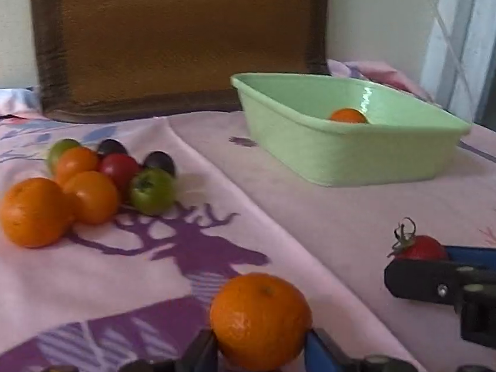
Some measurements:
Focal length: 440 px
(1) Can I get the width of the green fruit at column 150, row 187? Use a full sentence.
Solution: Measured across, the green fruit at column 150, row 187 comes to 0.027 m.
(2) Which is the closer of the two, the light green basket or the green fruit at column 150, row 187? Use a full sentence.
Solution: In the comparison between the light green basket and the green fruit at column 150, row 187, the closer to the camera is the green fruit.
